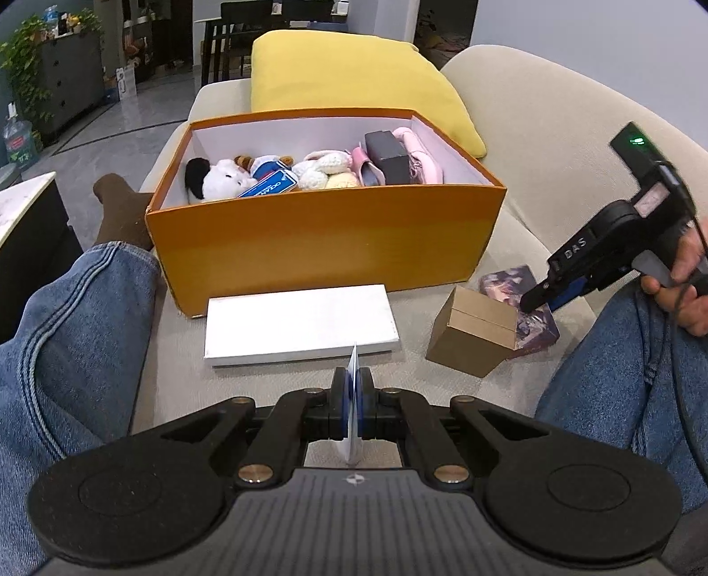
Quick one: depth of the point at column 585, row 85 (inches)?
15.2
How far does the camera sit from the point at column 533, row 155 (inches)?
18.9
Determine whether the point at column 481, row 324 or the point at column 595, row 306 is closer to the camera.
point at column 481, row 324
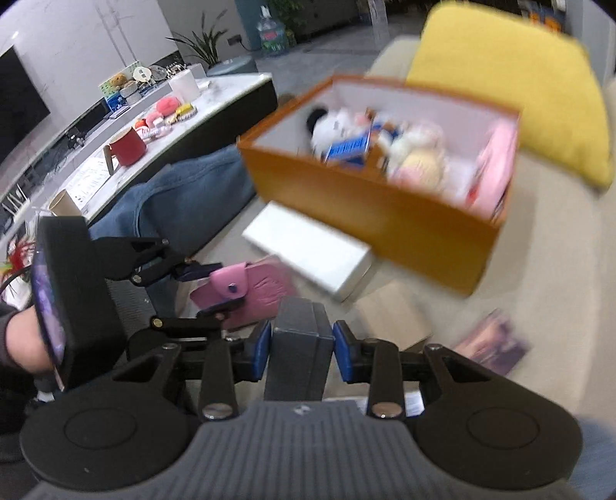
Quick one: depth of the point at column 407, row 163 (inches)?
12.1
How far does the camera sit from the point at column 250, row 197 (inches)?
17.1
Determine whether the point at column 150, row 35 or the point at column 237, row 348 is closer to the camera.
point at column 237, row 348
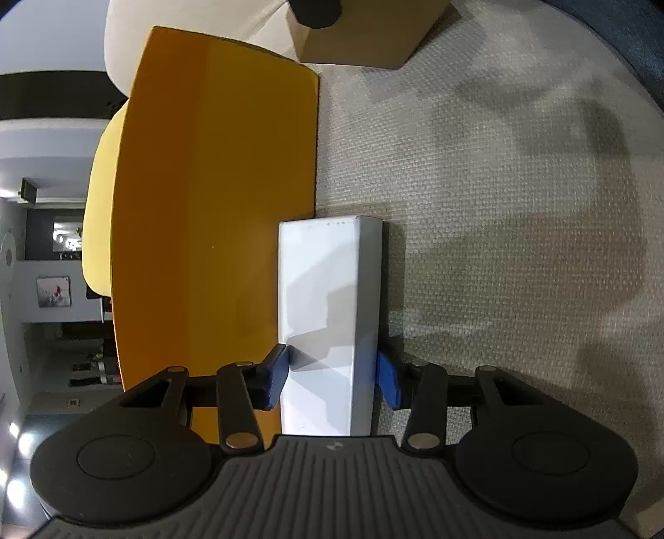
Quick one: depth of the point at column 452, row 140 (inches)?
4.8
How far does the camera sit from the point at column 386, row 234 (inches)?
5.9
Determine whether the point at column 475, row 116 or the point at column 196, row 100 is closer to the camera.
point at column 475, row 116
